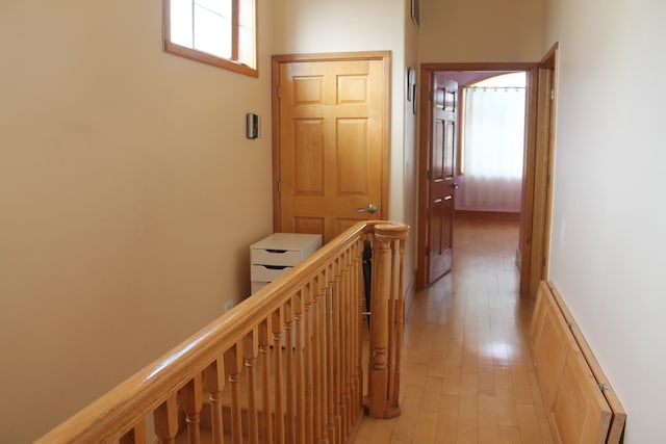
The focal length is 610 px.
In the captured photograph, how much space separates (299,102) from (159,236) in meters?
1.89

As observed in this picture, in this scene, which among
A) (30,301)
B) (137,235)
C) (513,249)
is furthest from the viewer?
(513,249)

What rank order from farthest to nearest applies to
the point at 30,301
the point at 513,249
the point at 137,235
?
1. the point at 513,249
2. the point at 137,235
3. the point at 30,301

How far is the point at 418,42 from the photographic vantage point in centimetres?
556

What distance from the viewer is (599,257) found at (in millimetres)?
2629

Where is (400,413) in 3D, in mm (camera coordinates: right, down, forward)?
(357, 1019, 3250)

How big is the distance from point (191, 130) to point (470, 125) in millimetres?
7867

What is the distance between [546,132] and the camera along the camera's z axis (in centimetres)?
527

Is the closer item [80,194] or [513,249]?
[80,194]

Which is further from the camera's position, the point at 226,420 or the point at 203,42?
the point at 203,42

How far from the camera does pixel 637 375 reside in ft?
6.54

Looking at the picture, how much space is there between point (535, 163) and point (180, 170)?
11.1 ft

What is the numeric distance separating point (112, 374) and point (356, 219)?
229 centimetres

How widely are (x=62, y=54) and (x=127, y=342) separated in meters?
1.29

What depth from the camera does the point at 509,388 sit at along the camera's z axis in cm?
359

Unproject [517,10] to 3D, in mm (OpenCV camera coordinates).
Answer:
(1618, -1850, 5348)

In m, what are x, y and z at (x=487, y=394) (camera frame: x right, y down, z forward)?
(0.89, 0.99, 3.51)

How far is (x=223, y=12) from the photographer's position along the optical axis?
155 inches

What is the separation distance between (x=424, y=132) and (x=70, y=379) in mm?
3995

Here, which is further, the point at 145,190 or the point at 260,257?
the point at 260,257

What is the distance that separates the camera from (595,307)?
105 inches

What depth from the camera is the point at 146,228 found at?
2.95m

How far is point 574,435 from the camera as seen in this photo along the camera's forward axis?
2.50m
